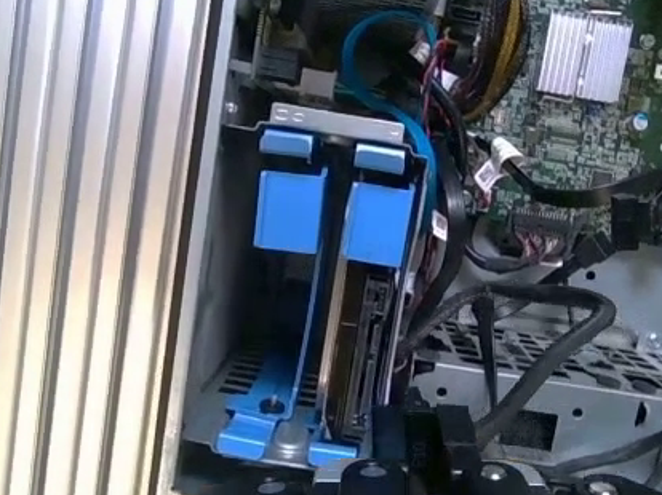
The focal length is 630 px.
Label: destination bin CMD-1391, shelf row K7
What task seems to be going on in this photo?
Someone or a robot seems to be working on the parts inside an open computer case.
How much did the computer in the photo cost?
The photo can't tell us what the computer cost.
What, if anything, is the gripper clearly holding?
Nothing that can be clearly seen
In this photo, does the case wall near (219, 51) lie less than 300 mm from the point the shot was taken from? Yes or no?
Yes
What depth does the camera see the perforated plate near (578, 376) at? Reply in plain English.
287 mm or so.
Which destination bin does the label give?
The label gives destination bin CMD-1391.
